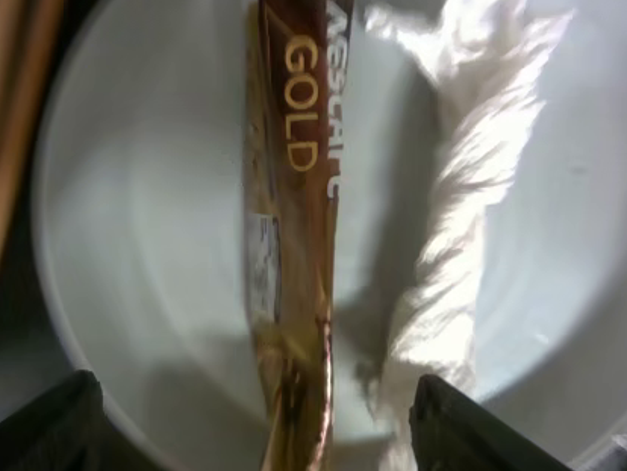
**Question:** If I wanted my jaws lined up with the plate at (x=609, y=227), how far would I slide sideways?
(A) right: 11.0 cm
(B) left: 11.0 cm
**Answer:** A

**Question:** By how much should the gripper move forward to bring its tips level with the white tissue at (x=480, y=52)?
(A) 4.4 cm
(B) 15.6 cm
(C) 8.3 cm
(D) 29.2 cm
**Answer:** C

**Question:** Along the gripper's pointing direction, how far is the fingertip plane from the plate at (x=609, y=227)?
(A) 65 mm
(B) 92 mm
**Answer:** A

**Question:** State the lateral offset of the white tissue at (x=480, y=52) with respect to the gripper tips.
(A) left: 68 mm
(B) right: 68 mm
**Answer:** B

